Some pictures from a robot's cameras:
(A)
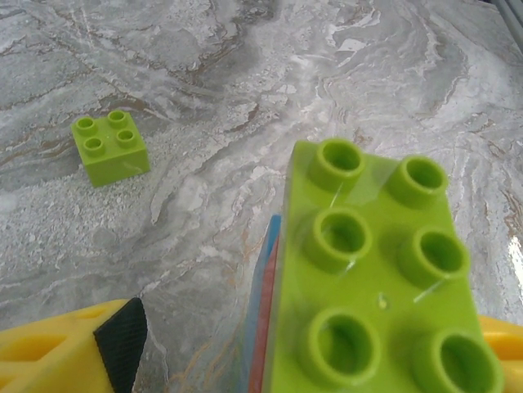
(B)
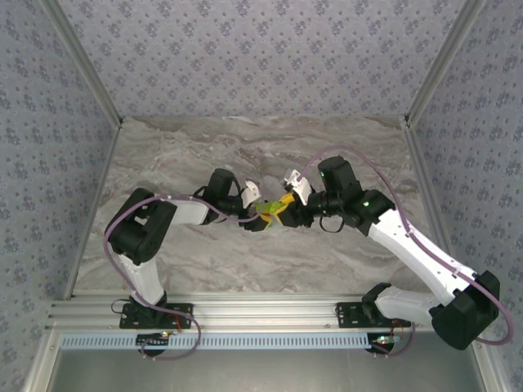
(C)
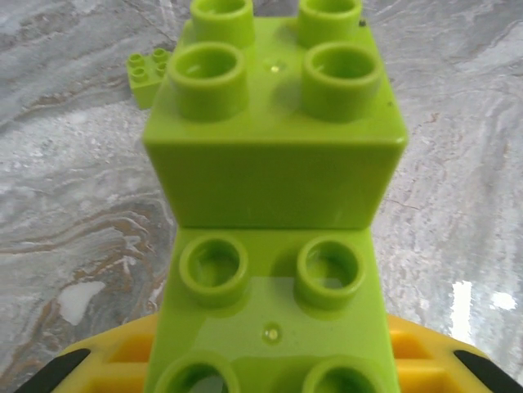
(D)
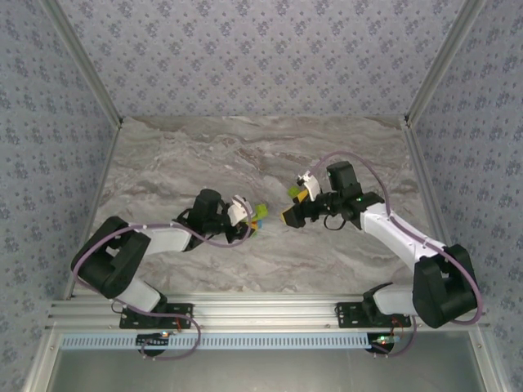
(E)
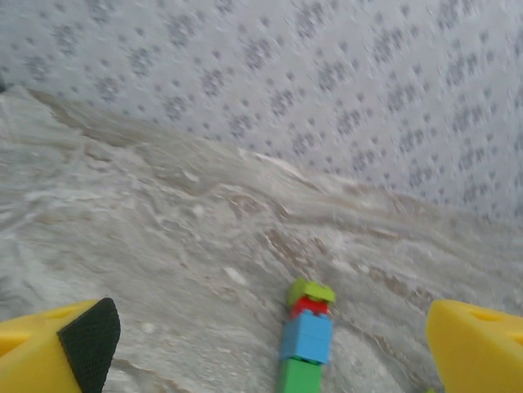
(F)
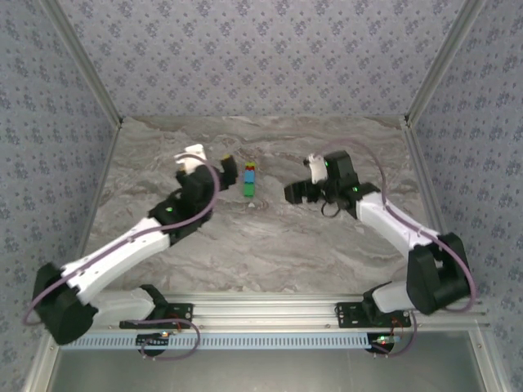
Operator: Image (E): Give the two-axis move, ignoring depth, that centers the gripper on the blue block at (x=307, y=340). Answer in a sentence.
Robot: Jog 36 millimetres to the right and 176 millimetres down.
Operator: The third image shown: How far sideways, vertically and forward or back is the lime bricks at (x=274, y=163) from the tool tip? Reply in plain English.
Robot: Approximately 0 millimetres to the right, 56 millimetres up and 26 millimetres back.
